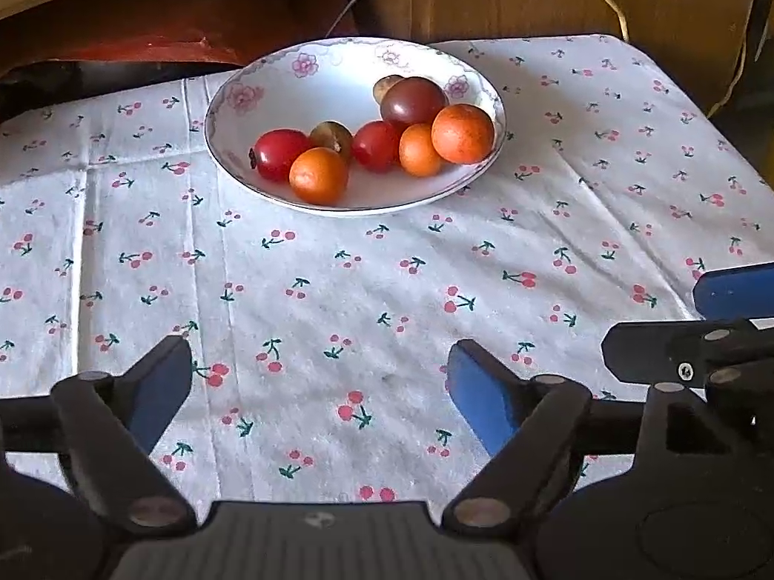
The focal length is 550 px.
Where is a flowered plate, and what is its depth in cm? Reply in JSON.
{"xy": [308, 84], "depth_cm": 37.8}
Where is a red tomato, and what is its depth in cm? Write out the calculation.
Pixel: (378, 141)
Endpoints: (376, 121), (376, 172)
Apparent size = 172 - 121 = 51 px
Actual size: about 2.9 cm
Distance = focal length * actual size / apparent size = 550 * 2.9 / 51 = 31.3 cm
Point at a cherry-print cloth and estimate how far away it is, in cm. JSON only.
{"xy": [90, 231], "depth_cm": 30.6}
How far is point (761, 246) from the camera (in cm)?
25.0
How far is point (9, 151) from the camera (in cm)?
36.7
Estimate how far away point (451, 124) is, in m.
0.275
